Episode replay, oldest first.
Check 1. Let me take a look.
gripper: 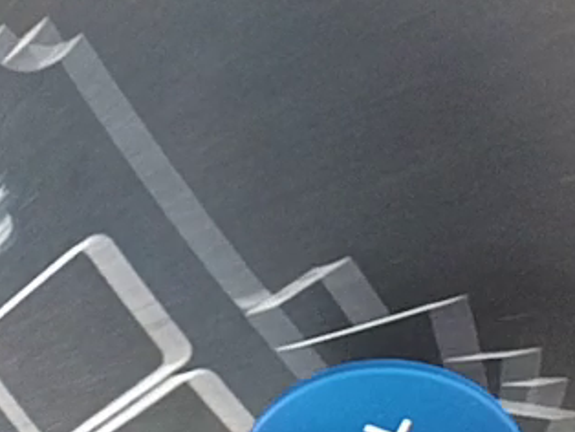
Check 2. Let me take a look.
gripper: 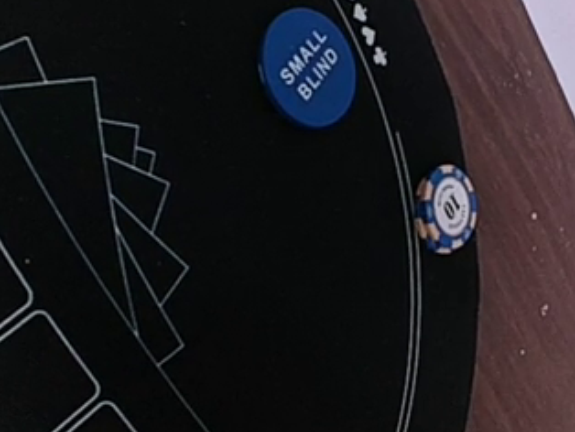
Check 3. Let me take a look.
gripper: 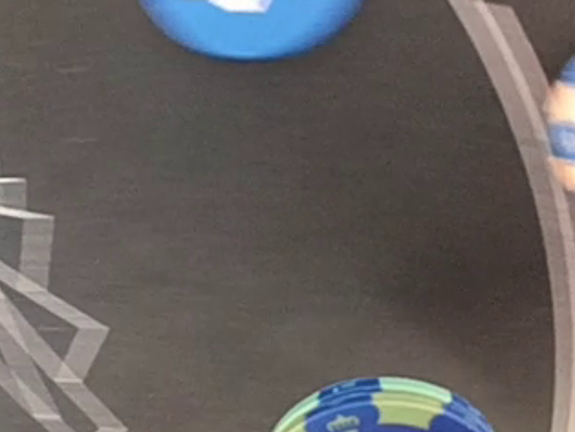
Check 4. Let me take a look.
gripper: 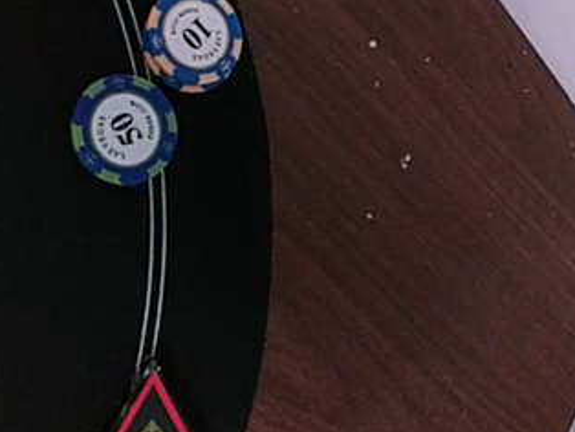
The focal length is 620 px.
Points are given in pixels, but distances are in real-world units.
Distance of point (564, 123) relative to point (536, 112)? 0.033 m.
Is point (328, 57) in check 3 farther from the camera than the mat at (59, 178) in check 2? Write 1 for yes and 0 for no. 0
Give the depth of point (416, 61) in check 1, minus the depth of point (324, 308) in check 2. -0.121 m.
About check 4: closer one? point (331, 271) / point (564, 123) Point (331, 271).
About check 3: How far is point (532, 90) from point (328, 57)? 0.049 m.
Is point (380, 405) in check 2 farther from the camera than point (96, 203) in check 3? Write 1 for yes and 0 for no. 1
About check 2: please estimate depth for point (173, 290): 0.204 m.
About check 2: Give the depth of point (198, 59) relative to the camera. 0.214 m.
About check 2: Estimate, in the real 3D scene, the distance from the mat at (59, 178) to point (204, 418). 0.093 m.
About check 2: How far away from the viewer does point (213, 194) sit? 0.216 m.
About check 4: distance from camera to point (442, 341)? 0.306 m.
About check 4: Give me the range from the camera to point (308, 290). 0.267 m.
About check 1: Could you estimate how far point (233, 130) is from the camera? 0.127 m.
